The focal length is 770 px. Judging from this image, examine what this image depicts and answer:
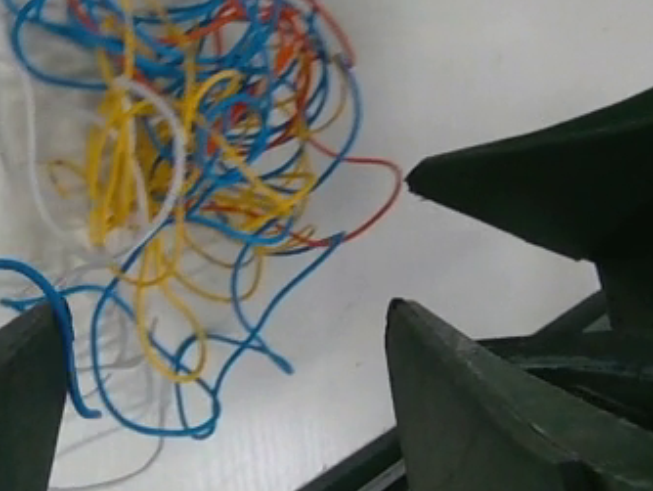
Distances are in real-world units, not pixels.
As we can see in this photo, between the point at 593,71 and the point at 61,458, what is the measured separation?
0.427 m

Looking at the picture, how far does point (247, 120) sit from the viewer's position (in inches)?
9.03

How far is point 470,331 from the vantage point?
0.429m

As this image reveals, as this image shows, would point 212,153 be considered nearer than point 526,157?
Yes

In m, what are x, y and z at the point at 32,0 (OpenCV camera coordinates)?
(-0.079, -0.065, 0.196)

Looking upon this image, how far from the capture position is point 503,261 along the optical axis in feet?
1.468

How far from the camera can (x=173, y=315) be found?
0.837 ft

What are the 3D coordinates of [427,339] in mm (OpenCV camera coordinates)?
(15, 14, 121)

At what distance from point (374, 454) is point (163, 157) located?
0.204 meters

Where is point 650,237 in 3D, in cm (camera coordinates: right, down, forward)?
(10.7, -0.3, 27.0)

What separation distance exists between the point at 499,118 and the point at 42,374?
34.5 centimetres

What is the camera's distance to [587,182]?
264 mm

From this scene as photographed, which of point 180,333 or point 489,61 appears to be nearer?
point 180,333

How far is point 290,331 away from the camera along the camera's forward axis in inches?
12.07

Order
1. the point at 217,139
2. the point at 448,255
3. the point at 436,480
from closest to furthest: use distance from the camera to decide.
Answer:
1. the point at 436,480
2. the point at 217,139
3. the point at 448,255

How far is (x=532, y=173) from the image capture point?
262mm

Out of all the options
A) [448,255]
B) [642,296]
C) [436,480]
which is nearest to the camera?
[436,480]

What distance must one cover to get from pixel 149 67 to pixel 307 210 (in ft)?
0.348

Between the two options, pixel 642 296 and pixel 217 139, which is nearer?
pixel 217 139

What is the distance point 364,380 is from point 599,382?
165 millimetres

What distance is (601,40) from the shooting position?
523mm

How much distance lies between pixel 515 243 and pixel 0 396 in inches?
15.31

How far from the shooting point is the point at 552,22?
0.461 m
